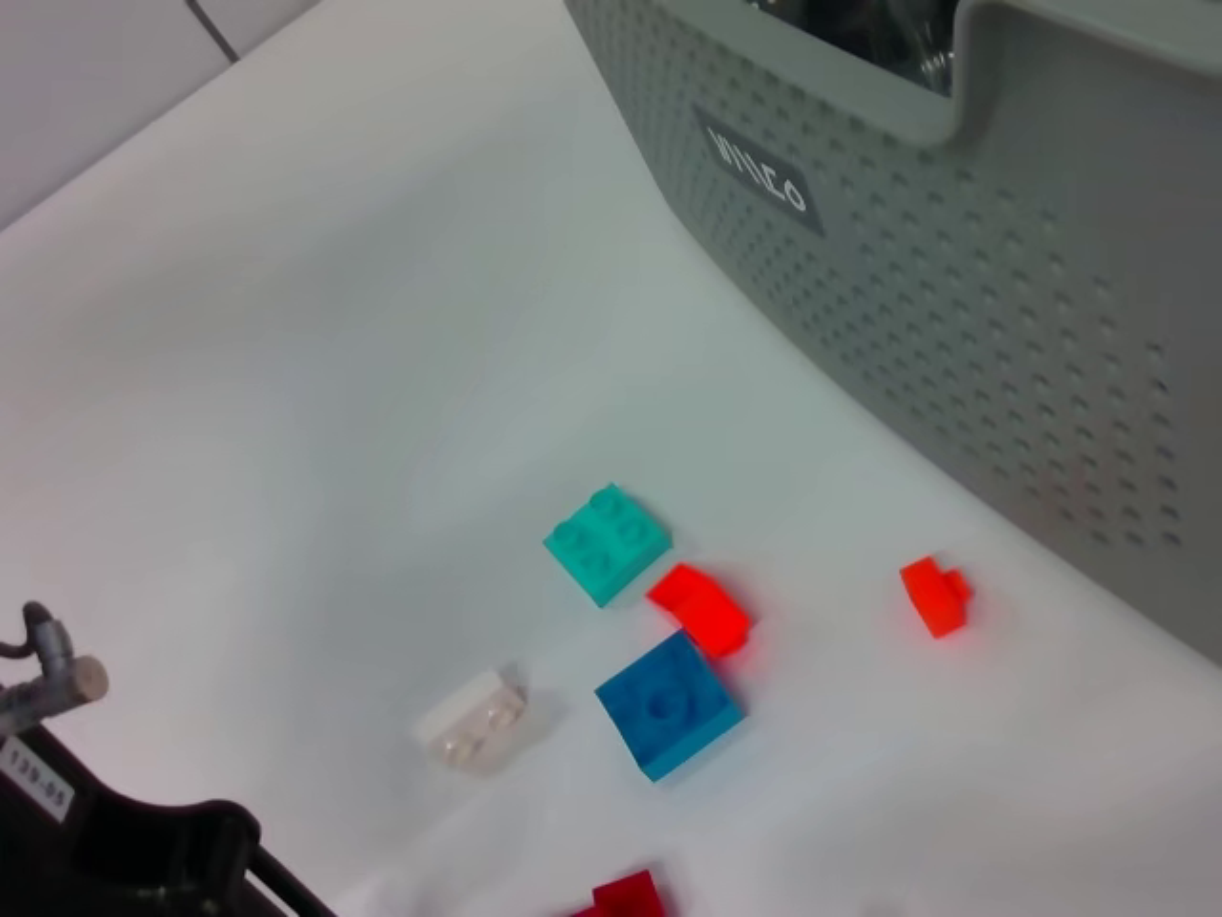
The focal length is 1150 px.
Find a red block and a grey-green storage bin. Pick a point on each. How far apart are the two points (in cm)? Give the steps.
Red block: pixel (934, 595), depth ≈ 31.3 cm
Grey-green storage bin: pixel (993, 251), depth ≈ 22.3 cm
Offset in the image plane ≈ 7.7 cm
Depth offset = 31.3 - 22.3 = 9.0 cm
Total distance = sqrt(offset in the image plane^2 + depth offset^2) = sqrt(7.7^2 + 9.0^2) = 11.8 cm
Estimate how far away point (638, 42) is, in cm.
32.9
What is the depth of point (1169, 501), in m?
0.232
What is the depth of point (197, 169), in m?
0.663
